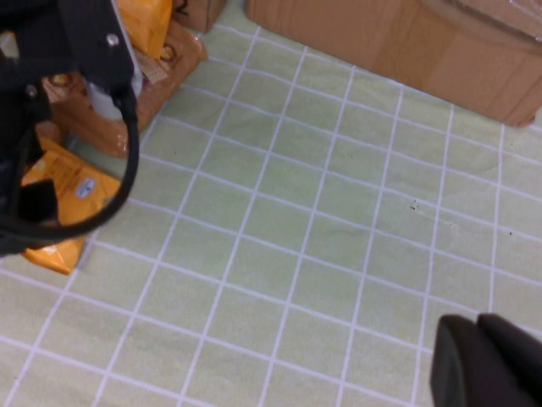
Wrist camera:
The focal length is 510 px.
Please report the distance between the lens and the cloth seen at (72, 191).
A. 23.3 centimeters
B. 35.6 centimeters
B
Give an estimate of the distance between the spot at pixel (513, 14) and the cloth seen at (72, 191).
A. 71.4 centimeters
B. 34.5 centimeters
B
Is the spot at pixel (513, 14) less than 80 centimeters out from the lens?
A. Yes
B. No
A
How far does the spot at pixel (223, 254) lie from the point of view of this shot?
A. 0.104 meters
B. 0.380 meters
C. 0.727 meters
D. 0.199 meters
B
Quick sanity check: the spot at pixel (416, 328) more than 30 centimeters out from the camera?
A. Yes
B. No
A
